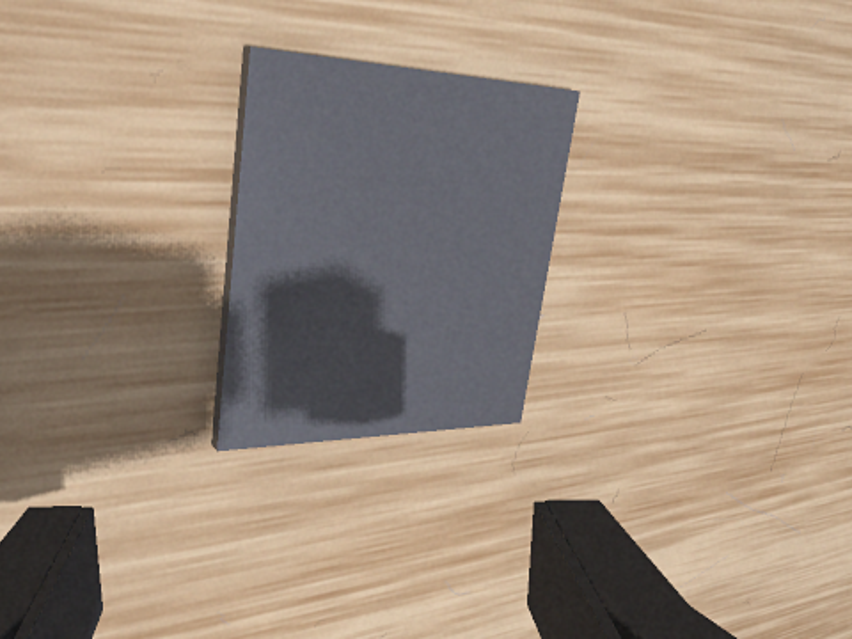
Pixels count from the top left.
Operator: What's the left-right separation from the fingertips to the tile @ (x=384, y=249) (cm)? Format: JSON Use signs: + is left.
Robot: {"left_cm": -1.5}
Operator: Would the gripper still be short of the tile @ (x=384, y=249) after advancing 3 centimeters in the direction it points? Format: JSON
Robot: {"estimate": true}
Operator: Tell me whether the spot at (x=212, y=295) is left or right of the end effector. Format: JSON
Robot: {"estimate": "left"}
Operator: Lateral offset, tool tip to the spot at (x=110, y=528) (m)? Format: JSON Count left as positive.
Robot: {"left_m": 0.040}
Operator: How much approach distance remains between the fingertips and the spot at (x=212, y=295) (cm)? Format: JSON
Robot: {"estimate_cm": 4.5}
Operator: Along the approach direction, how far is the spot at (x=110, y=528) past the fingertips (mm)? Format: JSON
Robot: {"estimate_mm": 37}
